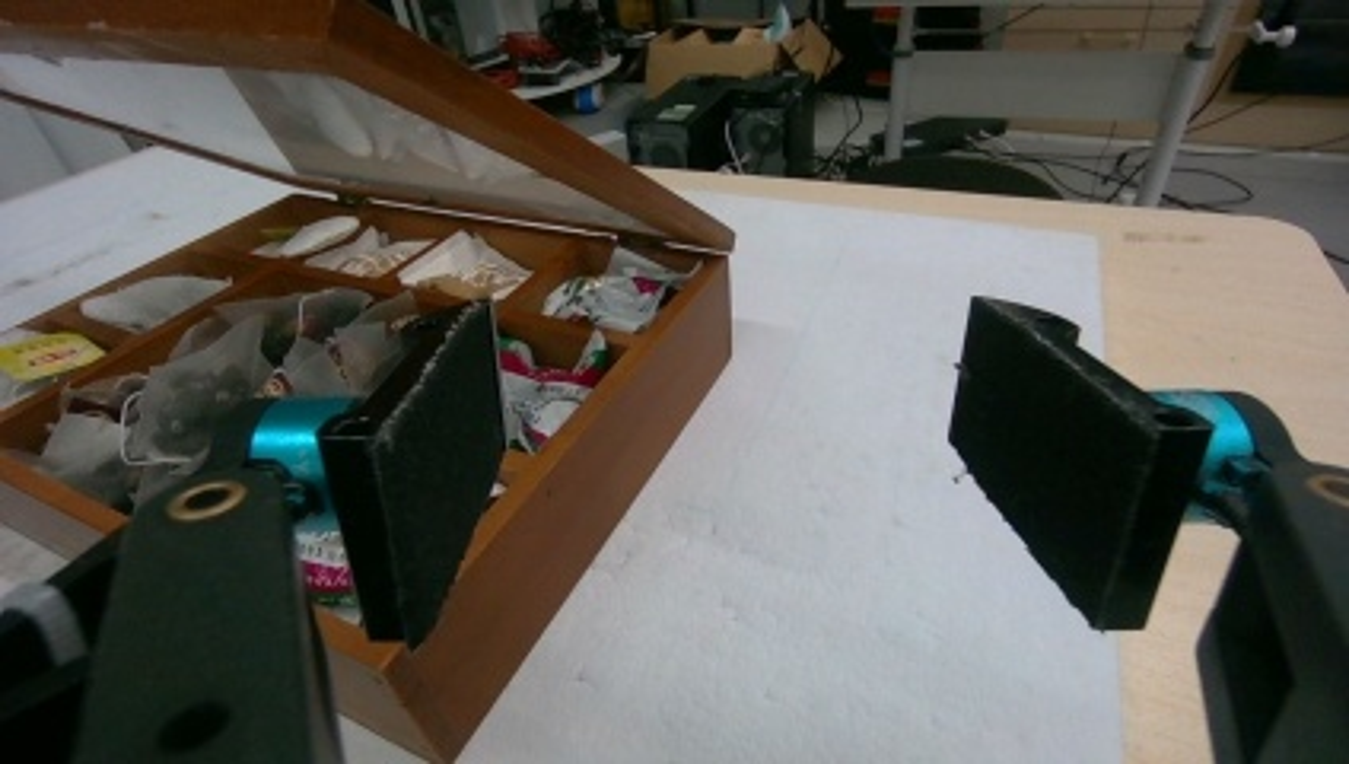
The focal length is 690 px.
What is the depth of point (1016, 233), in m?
0.38
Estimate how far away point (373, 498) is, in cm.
7.4
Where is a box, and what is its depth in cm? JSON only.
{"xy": [701, 46], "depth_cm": 251.1}
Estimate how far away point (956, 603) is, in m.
0.20
